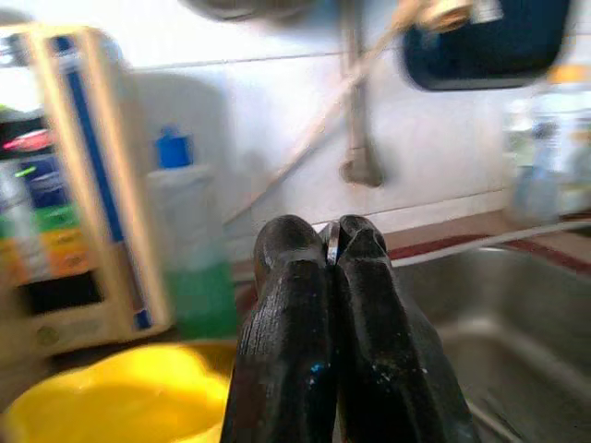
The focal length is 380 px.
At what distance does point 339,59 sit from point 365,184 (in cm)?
17.6

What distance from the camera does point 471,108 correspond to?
23.41 inches

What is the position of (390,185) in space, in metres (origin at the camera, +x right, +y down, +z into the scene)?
(0.145, -0.057, 0.585)

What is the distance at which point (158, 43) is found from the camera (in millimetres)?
455

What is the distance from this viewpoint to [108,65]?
0.30 m

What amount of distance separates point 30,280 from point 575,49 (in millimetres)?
809

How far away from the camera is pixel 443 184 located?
0.61m

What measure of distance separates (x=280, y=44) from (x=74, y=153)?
1.011 ft

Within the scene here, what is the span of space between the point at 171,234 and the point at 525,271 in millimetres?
469

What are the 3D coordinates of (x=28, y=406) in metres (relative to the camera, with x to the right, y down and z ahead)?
(-0.172, 0.119, 0.237)

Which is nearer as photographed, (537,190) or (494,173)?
(537,190)

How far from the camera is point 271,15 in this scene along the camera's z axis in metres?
0.47

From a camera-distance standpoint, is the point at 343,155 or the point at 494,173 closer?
the point at 343,155

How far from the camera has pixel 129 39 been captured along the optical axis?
1.462 feet

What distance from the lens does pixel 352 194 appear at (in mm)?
569

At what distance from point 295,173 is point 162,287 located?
0.26m

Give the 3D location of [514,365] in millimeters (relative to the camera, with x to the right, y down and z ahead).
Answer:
(297, 197, 504)

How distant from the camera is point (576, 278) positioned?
0.45 m

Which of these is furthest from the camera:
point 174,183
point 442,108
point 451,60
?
point 442,108

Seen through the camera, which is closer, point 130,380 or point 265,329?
point 265,329

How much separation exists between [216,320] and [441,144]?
1.463ft

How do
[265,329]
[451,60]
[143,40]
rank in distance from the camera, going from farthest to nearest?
1. [451,60]
2. [143,40]
3. [265,329]

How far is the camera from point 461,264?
0.54 meters
